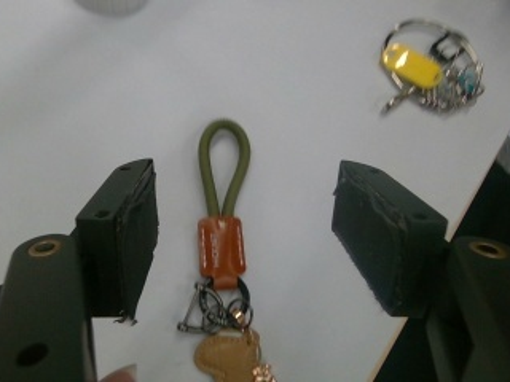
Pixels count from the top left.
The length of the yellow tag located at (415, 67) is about 1.8 in.
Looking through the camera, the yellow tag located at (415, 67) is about 10.3 in away.
